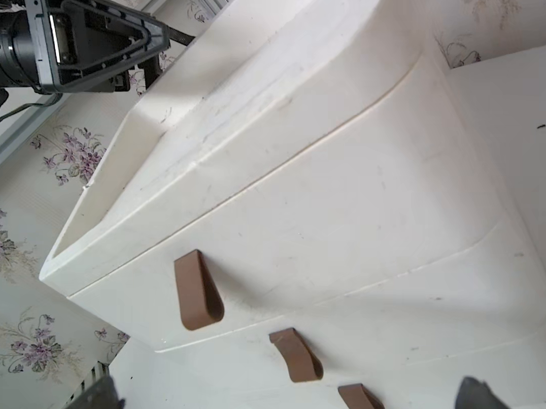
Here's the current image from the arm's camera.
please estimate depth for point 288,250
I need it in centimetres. 15.3 centimetres
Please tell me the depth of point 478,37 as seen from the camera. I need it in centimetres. 50.1 centimetres
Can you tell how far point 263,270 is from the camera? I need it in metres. 0.166 metres
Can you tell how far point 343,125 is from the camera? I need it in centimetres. 10.9 centimetres
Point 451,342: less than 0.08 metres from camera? nope
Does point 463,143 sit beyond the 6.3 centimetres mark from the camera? yep
